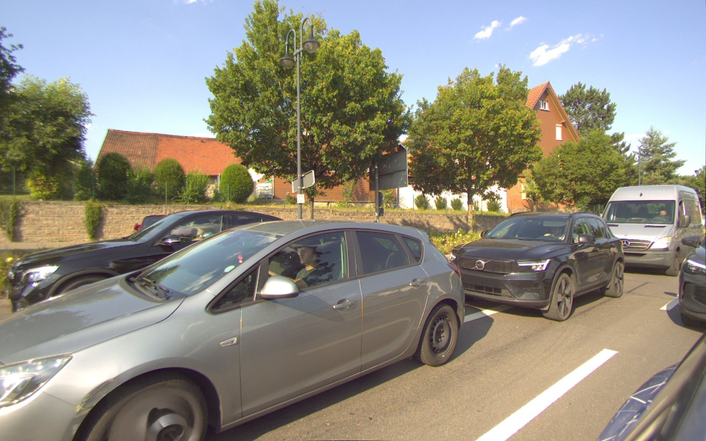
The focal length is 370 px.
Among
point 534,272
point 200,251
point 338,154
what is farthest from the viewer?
point 338,154

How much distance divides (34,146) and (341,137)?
1624 centimetres

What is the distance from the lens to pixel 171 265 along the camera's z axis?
129 inches

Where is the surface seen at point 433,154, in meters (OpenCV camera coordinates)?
(4.19, -2.93, 17.89)

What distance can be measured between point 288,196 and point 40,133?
13.6 m

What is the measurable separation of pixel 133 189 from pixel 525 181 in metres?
32.1

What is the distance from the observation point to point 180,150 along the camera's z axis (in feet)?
130

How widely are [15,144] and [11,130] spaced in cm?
71

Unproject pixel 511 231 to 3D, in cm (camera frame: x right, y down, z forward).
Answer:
(340, 31, 761)

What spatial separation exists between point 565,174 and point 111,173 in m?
27.3

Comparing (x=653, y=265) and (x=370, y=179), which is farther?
(x=370, y=179)

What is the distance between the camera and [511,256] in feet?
17.6

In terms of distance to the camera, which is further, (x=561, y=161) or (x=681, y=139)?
(x=681, y=139)

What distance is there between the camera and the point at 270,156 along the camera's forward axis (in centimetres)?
1328

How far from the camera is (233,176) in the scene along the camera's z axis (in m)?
22.3

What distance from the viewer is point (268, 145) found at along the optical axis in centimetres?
1269

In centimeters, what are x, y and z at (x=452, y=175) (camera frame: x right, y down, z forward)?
(512, -192, 1799)

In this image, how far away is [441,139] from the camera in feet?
54.7

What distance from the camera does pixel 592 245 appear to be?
20.2 feet

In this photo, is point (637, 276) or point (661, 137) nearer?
point (637, 276)

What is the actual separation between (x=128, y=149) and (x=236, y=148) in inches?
1192

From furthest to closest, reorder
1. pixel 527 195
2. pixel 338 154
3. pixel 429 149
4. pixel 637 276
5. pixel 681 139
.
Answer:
pixel 681 139 → pixel 527 195 → pixel 429 149 → pixel 338 154 → pixel 637 276

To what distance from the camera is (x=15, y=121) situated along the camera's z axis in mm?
16213
